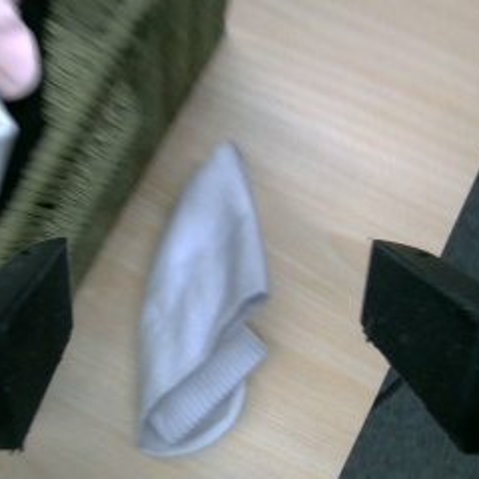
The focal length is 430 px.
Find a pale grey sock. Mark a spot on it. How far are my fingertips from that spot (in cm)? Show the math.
Where the fingertips would meet: at (212, 272), depth ~ 11.2 cm
Pale grey sock: at (200, 310), depth ~ 24.0 cm
Forward = object depth - fingertip depth = 24.0 - 11.2 = 12.8 cm
Right of the fingertips ~ 0.4 cm
Down from the fingertips ~ 3.0 cm
Distance = sqrt(forward**2 + right**2 + down**2) = sqrt(12.8**2 + 0.4**2 + 3.0**2) = 13.2 cm
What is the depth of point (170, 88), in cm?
20.3
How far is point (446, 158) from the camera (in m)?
0.243
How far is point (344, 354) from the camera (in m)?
0.239
